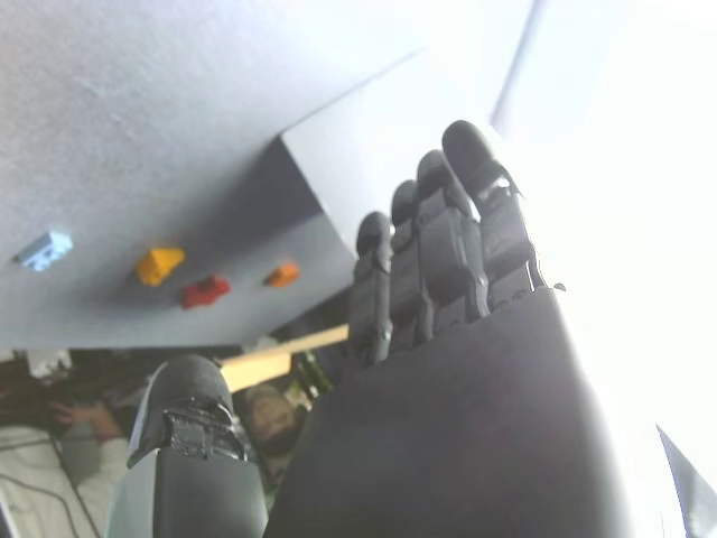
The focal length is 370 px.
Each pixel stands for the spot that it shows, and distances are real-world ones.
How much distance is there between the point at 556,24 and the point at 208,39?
0.314m

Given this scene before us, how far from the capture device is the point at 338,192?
0.278 meters

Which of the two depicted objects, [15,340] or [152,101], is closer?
[152,101]

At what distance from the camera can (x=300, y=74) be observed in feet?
0.824

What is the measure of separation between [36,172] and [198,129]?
95mm

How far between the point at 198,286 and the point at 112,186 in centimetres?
22.0

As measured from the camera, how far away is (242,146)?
28.3 centimetres

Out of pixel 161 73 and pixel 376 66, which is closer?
pixel 161 73

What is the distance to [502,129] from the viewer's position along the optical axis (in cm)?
48.9

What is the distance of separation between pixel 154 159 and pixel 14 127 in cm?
7.6

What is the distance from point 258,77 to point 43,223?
0.177 meters

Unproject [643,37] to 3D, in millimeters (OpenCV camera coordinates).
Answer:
(215, -206, 298)

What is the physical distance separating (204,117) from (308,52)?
3.15 inches

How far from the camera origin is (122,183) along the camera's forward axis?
254mm

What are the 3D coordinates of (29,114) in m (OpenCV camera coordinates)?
(-0.179, -0.087, 0.181)

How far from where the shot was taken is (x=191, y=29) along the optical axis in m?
0.187

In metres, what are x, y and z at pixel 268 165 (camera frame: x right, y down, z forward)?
(-0.100, -0.105, 0.322)

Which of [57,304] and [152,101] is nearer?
[152,101]

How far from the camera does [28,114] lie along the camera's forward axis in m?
0.181

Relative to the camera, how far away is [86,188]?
0.241 m

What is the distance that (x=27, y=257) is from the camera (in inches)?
10.10
